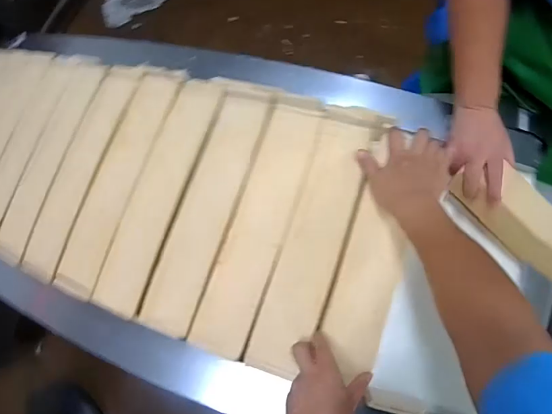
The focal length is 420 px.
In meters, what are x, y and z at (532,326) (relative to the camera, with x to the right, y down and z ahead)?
(0.215, 0.102, 0.290)

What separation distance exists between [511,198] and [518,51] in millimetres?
218

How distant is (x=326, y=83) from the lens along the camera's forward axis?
62.9 cm

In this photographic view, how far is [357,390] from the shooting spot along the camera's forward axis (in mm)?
450

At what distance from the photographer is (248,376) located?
0.505 metres

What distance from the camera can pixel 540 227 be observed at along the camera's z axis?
0.483m

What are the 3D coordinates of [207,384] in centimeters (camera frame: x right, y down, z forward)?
(-9.5, 24.0, 52.0)

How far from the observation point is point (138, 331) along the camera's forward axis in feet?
1.785

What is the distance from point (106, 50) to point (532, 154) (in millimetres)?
790

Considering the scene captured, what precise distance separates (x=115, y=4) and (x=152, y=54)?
145.7 cm

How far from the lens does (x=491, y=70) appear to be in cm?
48.6

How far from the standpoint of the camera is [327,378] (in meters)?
0.437

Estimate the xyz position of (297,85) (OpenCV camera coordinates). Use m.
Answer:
(0.032, -0.190, 0.626)

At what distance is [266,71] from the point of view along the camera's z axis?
656mm

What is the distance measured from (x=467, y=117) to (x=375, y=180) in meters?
0.161

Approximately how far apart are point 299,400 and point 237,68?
51.2 centimetres

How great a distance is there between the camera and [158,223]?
576mm
